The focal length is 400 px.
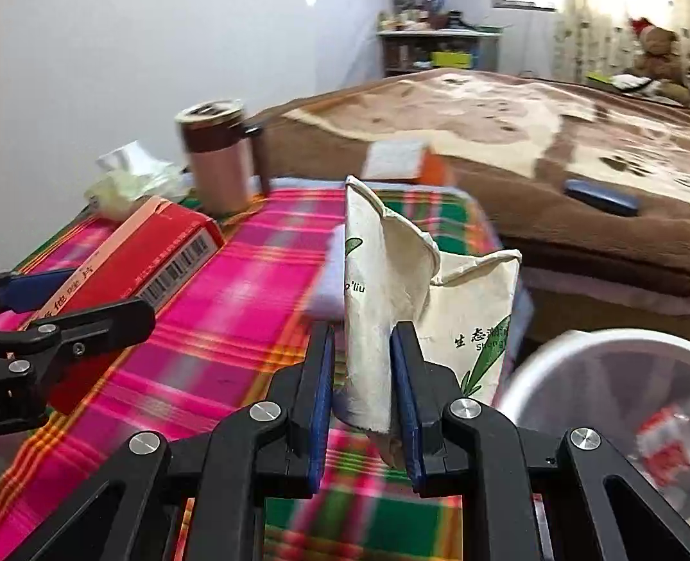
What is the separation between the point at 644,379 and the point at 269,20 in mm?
1944

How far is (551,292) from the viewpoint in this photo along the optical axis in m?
0.535

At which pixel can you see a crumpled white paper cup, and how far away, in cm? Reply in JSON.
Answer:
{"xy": [430, 304], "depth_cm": 13.4}

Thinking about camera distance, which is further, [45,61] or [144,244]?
[45,61]

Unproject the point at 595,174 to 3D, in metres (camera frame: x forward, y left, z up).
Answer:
(0.666, -0.509, 0.203)

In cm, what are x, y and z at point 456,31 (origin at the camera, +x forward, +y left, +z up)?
(199.6, -67.7, 150.3)

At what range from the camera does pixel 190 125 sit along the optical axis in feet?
1.319

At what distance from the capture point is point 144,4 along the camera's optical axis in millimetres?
1072

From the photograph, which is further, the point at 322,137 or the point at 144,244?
the point at 322,137

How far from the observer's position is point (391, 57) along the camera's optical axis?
7.680 feet

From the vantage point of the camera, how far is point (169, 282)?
153 millimetres

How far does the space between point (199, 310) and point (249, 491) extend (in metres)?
0.296

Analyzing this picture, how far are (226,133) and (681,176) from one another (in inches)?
38.46

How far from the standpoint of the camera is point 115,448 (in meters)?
0.217

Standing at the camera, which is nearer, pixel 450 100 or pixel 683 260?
pixel 683 260

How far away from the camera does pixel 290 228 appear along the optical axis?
1.434 ft

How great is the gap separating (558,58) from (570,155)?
72.51 inches

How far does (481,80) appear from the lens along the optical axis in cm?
145.9
